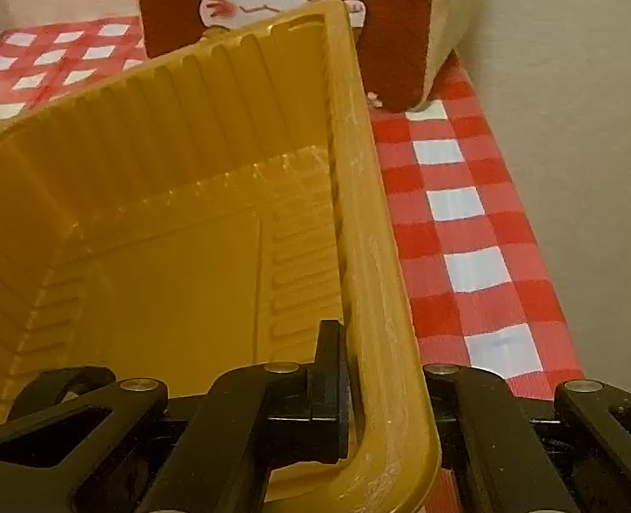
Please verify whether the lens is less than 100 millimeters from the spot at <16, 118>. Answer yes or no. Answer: no
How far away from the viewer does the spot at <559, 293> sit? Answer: Somewhere near 844 millimeters.
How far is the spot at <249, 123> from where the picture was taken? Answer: About 280 millimeters.
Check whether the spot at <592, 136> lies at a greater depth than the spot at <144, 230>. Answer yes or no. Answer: yes
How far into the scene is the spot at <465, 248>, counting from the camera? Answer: Roughly 307 millimeters.
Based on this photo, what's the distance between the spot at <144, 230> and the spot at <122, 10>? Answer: Roughly 437 millimeters in a straight line.
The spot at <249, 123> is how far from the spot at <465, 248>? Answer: I'd say 118 millimeters.
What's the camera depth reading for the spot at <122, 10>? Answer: Its depth is about 626 millimeters.
